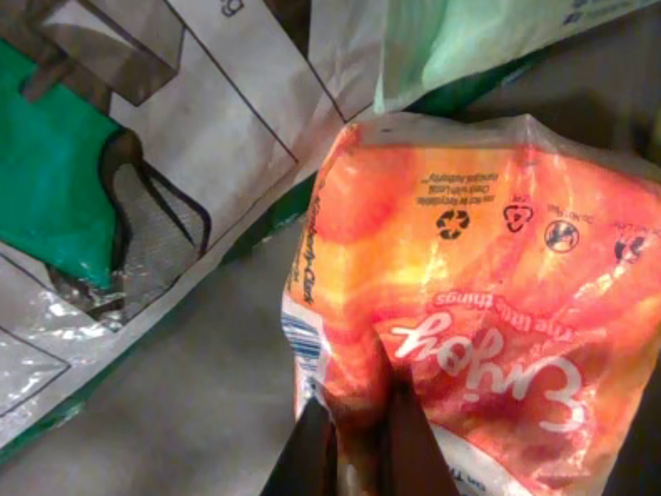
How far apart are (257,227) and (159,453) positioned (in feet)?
0.176

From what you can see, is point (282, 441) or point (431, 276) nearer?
point (431, 276)

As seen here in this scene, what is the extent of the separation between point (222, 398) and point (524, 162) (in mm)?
69

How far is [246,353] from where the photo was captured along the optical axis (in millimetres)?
101

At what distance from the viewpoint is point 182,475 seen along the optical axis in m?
0.110

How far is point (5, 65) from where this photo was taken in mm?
63

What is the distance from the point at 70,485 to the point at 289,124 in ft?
0.281

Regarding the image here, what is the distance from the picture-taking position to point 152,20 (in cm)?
6.4

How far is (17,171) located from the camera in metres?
0.069

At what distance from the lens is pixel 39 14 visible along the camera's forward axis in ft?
0.202

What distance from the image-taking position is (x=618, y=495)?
11.2 cm

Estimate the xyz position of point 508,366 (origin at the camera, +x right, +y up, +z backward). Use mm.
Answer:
(28, -18, -84)

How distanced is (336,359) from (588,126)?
0.187 feet

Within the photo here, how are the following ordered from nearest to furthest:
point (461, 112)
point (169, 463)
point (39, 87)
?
point (39, 87), point (461, 112), point (169, 463)

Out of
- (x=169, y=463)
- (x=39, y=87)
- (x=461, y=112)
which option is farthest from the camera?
(x=169, y=463)

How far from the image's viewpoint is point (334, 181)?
0.230 ft

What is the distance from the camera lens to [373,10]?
6.7 centimetres

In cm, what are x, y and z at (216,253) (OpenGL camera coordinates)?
(-1.7, -0.1, -8.3)

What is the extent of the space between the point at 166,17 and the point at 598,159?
0.060 meters

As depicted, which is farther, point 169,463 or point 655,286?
point 169,463

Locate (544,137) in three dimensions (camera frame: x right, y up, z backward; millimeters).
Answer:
(30, 15, -74)
